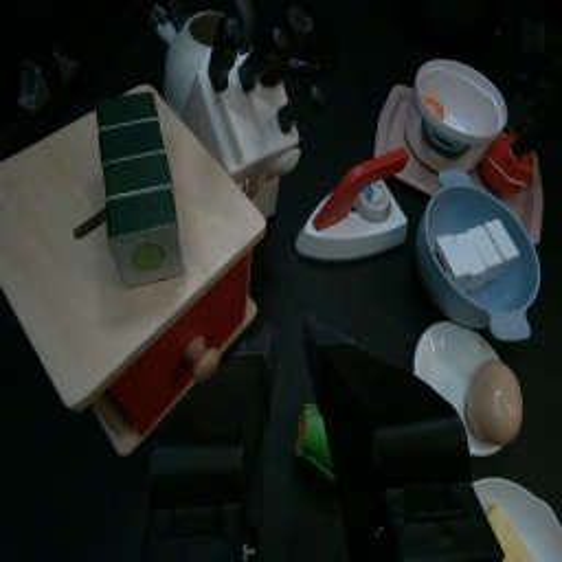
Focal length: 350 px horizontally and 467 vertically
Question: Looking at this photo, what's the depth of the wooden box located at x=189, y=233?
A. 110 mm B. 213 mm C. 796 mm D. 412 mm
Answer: B

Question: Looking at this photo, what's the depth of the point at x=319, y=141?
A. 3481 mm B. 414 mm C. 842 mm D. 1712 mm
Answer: B

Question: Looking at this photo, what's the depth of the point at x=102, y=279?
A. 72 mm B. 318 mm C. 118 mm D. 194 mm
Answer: D

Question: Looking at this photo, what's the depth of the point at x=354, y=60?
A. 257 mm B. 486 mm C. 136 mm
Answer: B

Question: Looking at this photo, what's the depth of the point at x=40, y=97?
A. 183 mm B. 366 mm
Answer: B

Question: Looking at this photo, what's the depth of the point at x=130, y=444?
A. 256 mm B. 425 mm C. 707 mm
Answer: A

